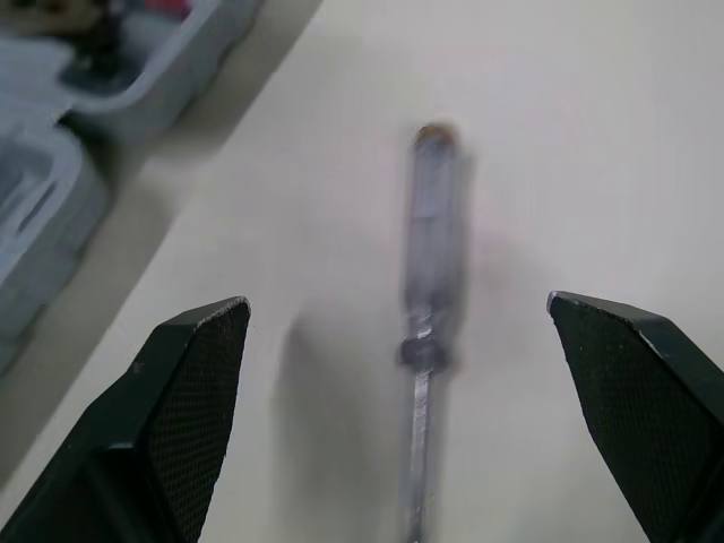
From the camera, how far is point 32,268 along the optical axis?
0.11 metres

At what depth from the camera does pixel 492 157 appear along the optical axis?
12.9cm

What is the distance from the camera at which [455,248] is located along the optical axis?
11.9 cm

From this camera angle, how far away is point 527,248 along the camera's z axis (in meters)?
0.12

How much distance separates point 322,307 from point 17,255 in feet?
0.24

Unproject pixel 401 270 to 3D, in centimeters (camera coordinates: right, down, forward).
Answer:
(1.0, -0.1, 11.8)

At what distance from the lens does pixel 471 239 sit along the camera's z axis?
120mm

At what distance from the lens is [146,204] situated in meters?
0.13

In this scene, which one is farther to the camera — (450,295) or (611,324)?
(450,295)

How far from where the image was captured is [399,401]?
10.6 centimetres

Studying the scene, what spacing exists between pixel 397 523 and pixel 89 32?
0.16 m

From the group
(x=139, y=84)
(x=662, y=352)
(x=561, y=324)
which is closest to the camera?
(x=662, y=352)

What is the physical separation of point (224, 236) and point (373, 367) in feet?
0.18

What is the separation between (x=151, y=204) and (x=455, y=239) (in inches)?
3.40

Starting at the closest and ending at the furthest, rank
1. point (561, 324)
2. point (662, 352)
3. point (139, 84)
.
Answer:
1. point (662, 352)
2. point (561, 324)
3. point (139, 84)

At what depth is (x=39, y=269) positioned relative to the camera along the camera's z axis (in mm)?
109

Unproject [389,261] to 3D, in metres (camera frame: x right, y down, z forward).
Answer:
(0.007, -0.003, 0.119)

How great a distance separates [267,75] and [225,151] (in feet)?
0.10

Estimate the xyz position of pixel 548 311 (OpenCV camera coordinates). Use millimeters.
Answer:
(46, 10, 109)

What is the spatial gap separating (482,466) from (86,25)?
168 millimetres

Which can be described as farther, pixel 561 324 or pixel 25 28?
pixel 25 28

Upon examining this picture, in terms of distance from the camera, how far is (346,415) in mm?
106
